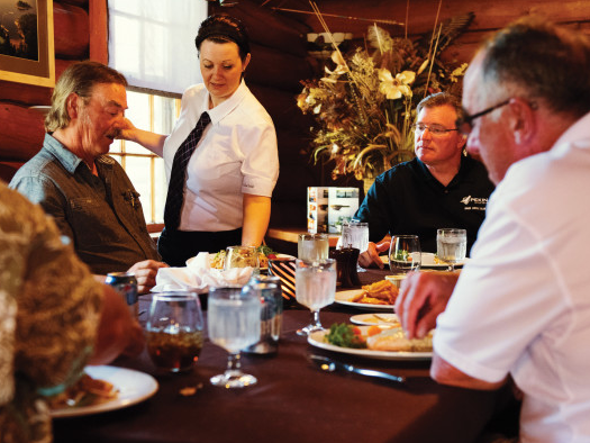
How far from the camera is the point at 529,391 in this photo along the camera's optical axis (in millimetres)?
1350

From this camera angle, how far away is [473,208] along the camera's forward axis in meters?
3.55

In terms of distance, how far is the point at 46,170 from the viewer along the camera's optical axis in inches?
102

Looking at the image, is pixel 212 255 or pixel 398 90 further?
pixel 398 90

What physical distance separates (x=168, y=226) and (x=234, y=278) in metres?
1.57

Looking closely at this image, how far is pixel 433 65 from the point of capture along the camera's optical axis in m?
4.80

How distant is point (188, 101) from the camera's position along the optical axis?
3.65 m

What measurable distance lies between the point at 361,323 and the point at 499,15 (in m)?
4.07

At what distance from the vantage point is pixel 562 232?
1214mm

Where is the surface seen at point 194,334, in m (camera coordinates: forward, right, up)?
(1.38, -0.19, -0.22)

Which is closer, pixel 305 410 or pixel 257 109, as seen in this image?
pixel 305 410

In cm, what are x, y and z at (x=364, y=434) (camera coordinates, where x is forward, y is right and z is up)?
(108, 10, -31)

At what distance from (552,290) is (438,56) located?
430 centimetres

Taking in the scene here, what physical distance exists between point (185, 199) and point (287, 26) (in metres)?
2.52

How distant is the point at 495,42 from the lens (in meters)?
1.43

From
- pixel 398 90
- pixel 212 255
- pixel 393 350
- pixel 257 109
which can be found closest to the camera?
pixel 393 350

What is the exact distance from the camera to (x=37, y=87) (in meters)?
3.42

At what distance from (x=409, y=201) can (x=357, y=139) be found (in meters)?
1.12

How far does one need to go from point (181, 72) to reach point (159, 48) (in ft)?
0.81

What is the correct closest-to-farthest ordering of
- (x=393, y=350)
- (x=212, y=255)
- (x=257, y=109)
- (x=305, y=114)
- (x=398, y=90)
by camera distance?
(x=393, y=350) < (x=212, y=255) < (x=257, y=109) < (x=398, y=90) < (x=305, y=114)

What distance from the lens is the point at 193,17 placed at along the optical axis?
15.6ft

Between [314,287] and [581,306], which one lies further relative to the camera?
[314,287]

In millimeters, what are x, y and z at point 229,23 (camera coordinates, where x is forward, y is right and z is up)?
(3384, -304, 922)
